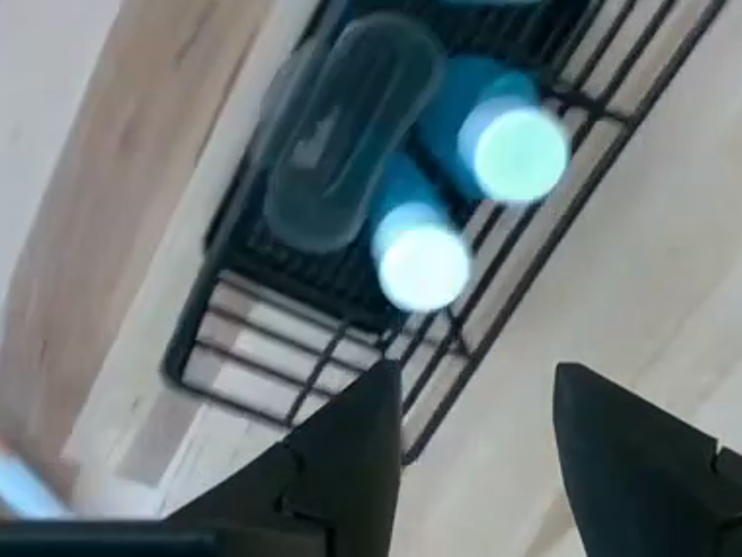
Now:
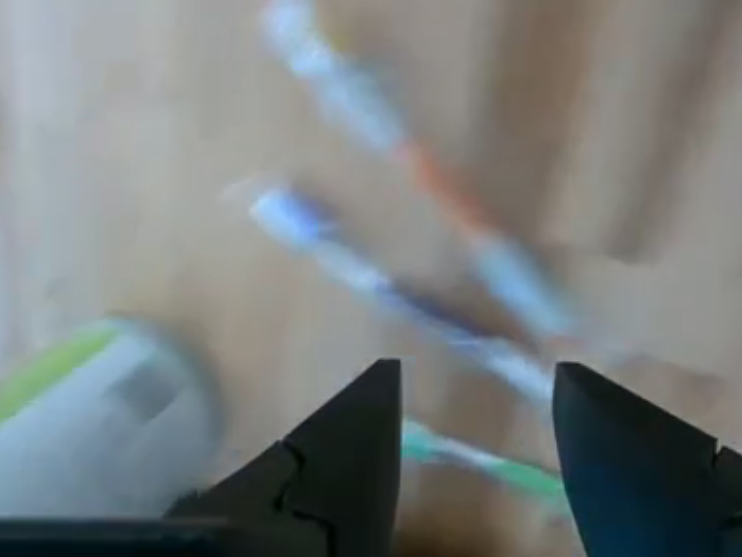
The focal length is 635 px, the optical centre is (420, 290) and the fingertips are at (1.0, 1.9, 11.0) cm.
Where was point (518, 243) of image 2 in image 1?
[22, 460]
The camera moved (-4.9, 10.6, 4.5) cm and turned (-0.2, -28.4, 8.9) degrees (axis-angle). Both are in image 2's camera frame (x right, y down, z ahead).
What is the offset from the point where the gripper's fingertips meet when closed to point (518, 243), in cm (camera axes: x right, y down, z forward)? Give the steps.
Match in image 1: (22, 460)
Lens distortion: small
With the camera's turn undone = (22, 460) rotated by (0.2, 28.4, -8.9) degrees = (403, 462)
Disparity in y = 462 - 243 = 219 px
Pixels from centre = 462 - 290 = 172 px
Depth = (focal length × move down - pixels from centre × move ahead) / disparity = (635 × 10.6 - 172 × 4.5) / 219 = (6731 - 774) / 219 = 5957 / 219 = 27.2 cm
Right of the camera = (x - centre x) × depth / focal length = (518 - 420) × 27.2 / 635 = 4.2 cm
Down from the camera = (y - centre y) × depth / focal length = (243 - 290) × 27.2 / 635 = -2.0 cm
Offset = (right, down, depth) - fingertips = (4.2, -2.0, 27.2) - (1.0, 1.9, 11.0) = (3.2, -3.9, 16.2) cm
Would closing now pinch that exact spot? no
